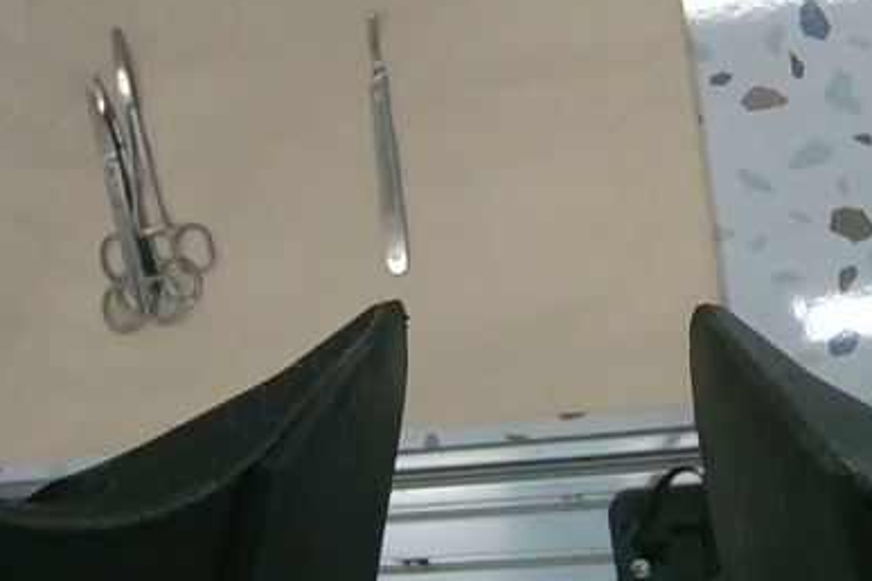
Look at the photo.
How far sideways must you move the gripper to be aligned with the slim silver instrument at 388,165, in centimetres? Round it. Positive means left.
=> +9
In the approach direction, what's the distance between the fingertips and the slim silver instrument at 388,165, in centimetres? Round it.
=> 23
